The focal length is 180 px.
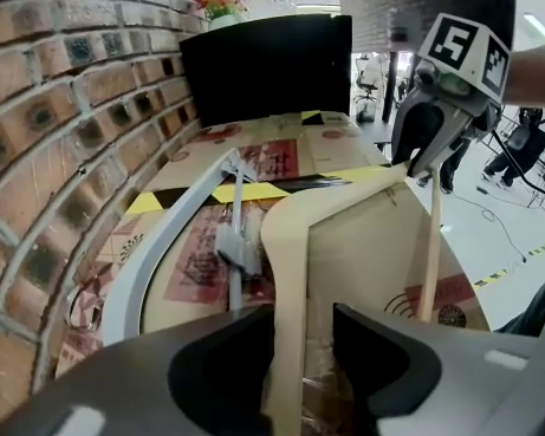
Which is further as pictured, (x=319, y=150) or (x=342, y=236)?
(x=319, y=150)

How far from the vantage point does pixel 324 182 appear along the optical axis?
0.706 ft

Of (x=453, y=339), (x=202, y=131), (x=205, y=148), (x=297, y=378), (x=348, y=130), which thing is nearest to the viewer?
(x=453, y=339)

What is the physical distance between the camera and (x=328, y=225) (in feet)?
0.51

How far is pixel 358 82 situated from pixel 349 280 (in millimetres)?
4254

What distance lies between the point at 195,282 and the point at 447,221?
1.81m

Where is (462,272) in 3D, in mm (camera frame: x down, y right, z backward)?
(47, 158, -95)

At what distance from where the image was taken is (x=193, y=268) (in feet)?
0.51

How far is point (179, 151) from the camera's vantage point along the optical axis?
1.238 ft

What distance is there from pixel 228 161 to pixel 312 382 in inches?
10.50

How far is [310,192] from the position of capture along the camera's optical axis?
7.10 inches

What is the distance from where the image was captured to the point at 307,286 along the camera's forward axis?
0.409 feet

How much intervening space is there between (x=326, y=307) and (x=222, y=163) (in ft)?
0.74

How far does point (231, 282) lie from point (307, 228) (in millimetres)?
75

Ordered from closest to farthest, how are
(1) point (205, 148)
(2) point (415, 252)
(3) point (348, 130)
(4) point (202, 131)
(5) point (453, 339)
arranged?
1. (5) point (453, 339)
2. (2) point (415, 252)
3. (3) point (348, 130)
4. (1) point (205, 148)
5. (4) point (202, 131)

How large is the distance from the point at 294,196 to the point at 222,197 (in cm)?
9.5

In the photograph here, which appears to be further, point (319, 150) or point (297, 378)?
point (319, 150)

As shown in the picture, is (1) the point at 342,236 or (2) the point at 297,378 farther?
(1) the point at 342,236

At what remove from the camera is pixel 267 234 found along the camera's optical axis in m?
0.15

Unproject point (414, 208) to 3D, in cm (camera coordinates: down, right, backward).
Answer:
(-1.1, 15.3, -15.6)

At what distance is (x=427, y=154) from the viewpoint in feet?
0.50

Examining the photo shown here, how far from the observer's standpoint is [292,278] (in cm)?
12.8

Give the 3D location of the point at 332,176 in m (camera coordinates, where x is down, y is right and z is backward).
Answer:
(-0.056, 0.079, -0.224)
